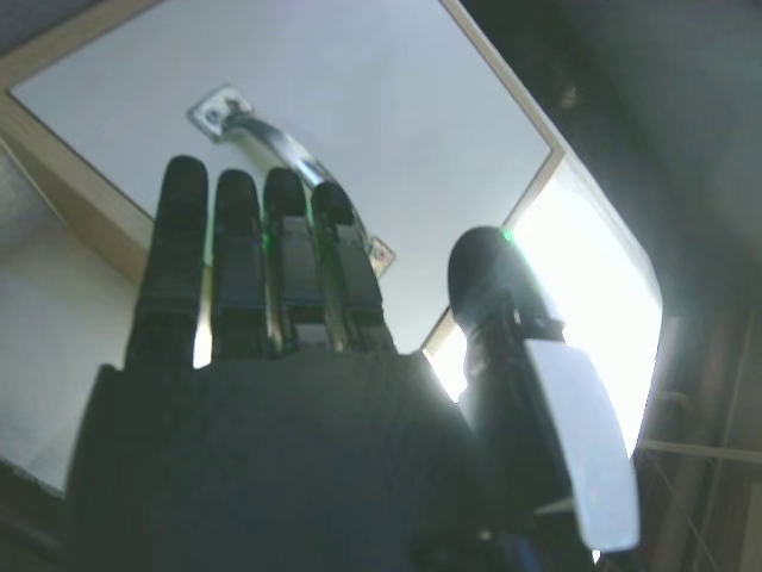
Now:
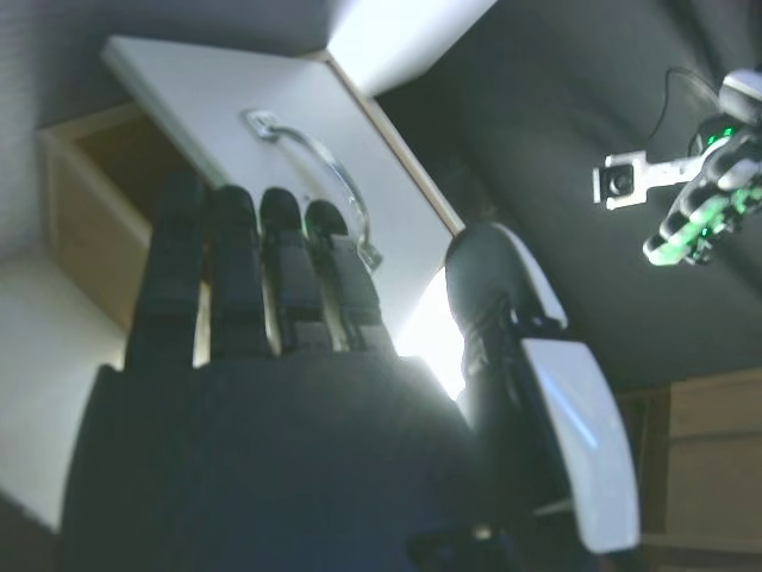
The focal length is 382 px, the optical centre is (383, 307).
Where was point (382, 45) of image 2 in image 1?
out of view
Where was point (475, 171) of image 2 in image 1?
[564, 45]
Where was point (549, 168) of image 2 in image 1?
[669, 30]
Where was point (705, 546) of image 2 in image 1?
out of view
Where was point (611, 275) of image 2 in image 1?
[745, 172]
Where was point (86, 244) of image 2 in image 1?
[82, 224]
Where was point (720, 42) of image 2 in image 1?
out of view
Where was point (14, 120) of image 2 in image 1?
out of view
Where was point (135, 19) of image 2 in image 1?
out of view
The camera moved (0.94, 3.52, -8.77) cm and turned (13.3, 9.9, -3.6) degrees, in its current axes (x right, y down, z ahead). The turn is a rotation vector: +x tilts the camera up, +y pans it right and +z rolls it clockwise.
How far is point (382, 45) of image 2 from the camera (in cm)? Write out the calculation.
Match in image 1: out of view, so can't triangulate
Depth by eye ≈ 47.3 cm
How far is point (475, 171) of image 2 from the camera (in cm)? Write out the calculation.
Match in image 1: (564, 45)
Lens distortion: too large to triangulate
Depth by eye ≈ 92.2 cm
